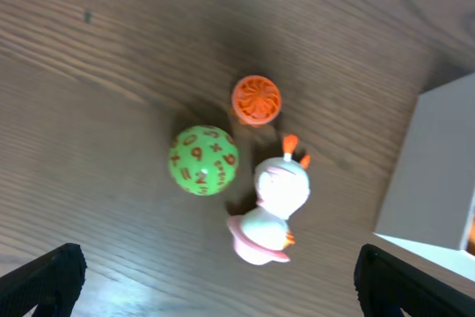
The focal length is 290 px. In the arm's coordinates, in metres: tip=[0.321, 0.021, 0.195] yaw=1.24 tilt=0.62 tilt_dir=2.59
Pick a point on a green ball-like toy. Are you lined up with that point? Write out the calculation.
Green ball-like toy: at (204, 151)
Going straight down, the gripper lands at: (182, 219)
Gap right in the image ≈ 0.013 m
Gap up in the image ≈ 0.061 m
Image right, in the arm's axes = (cos(yaw), sin(yaw)) = (cos(1.24), sin(1.24)) = (0.325, 0.946)
Image up, in the arm's axes = (-sin(yaw), cos(yaw)) = (-0.946, 0.325)
Move = gap right × image right + gap up × image up = 0.013 × (0.325, 0.946) + 0.061 × (-0.946, 0.325) = (-0.053, 0.032) m
New position = tip + move = (0.321, 0.021) + (-0.053, 0.032) = (0.268, 0.053) m
Length of the move = √((-0.053)² + 0.032²) = 0.062 m
Lined up (within 0.02 m)? 0.062 ≥ 0.02, so no
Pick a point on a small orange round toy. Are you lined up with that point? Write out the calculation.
Small orange round toy: at (257, 97)
Going straight down, the gripper lands at: (182, 219)
Gap right in the image ≈ 0.073 m
Gap up in the image ≈ 0.127 m
Image right, in the arm's axes = (cos(yaw), sin(yaw)) = (cos(1.24), sin(1.24)) = (0.325, 0.946)
Image up, in the arm's axes = (-sin(yaw), cos(yaw)) = (-0.946, 0.325)
Move = gap right × image right + gap up × image up = 0.073 × (0.325, 0.946) + 0.127 × (-0.946, 0.325) = (-0.096, 0.110) m
New position = tip + move = (0.321, 0.021) + (-0.096, 0.110) = (0.225, 0.131) m
Length of the move = √((-0.096)² + 0.110²) = 0.146 m
Lined up (within 0.02 m)? 0.146 ≥ 0.02, so no
